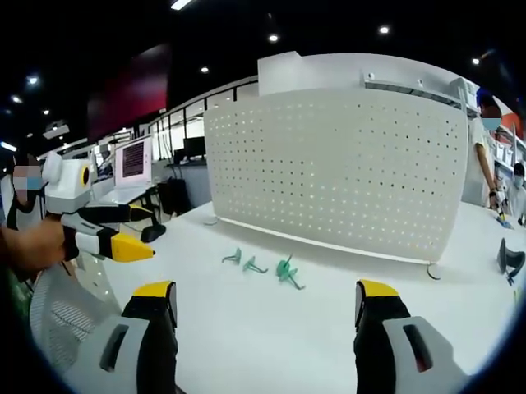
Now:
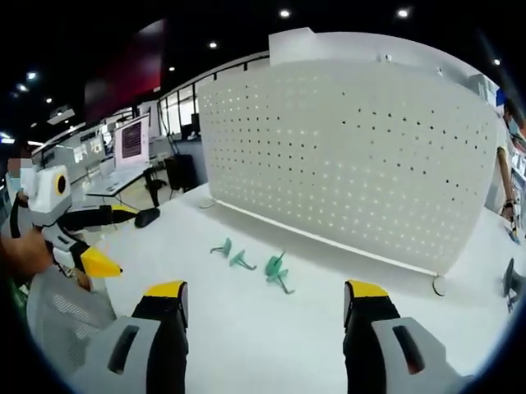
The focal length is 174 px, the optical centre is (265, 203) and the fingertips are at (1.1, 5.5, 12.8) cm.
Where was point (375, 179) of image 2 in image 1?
[365, 186]
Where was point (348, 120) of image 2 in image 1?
[343, 138]
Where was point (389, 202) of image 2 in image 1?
[379, 204]
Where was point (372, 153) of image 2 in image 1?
[364, 165]
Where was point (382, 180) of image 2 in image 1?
[372, 186]
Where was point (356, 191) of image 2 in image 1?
[349, 198]
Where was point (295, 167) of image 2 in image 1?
[296, 181]
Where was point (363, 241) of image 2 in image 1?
[359, 241]
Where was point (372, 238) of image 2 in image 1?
[367, 237]
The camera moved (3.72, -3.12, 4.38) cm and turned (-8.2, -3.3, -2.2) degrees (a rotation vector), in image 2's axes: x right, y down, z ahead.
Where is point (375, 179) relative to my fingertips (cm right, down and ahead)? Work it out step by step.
In image 1: (365, 186)
Lens distortion: too large to triangulate
Depth by eye ≈ 25.4 cm
Right of the camera ≈ 18.8 cm
Down from the camera ≈ -4.1 cm
From the fingertips = (right, down, depth) − fingertips = (18.8, -4.1, 25.4) − (1.1, 5.5, 12.8) = (17.7, -9.6, 12.6) cm
Between the fingers? no
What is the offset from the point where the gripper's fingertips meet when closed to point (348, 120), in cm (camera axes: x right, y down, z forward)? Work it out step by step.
In image 1: (343, 138)
Lens distortion: too large to triangulate
Depth by eye ≈ 23.8 cm
Right of the camera ≈ 13.6 cm
Down from the camera ≈ -13.6 cm
From the fingertips = (right, down, depth) − fingertips = (13.6, -13.6, 23.8) − (1.1, 5.5, 12.8) = (12.5, -19.1, 11.0) cm
Between the fingers? no
